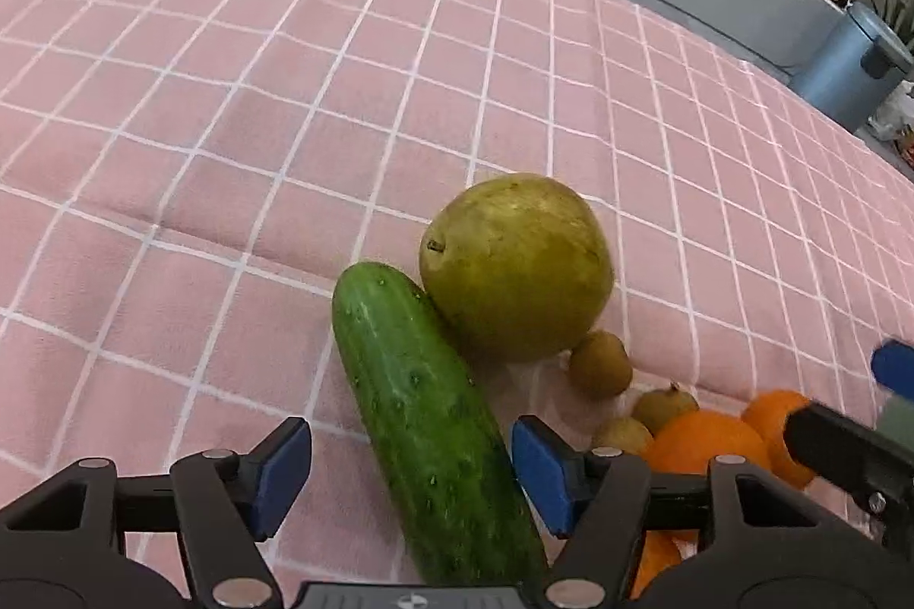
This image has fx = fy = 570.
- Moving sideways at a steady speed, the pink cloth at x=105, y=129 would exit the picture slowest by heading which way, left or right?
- Right.
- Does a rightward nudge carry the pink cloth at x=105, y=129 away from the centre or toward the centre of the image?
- Toward the centre.
